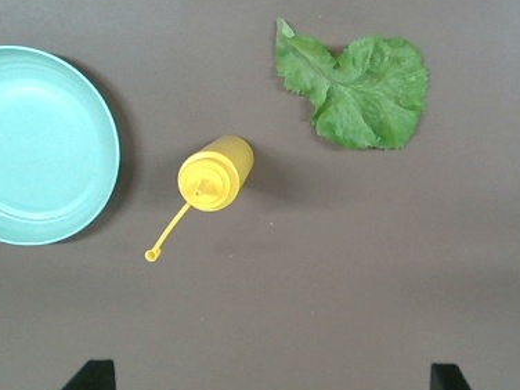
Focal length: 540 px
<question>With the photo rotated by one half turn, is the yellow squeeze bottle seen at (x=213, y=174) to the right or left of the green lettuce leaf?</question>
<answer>right</answer>
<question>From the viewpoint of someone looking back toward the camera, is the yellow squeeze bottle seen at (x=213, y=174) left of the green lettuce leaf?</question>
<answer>no</answer>
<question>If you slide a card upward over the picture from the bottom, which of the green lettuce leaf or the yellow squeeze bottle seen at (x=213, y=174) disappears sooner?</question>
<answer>the yellow squeeze bottle</answer>
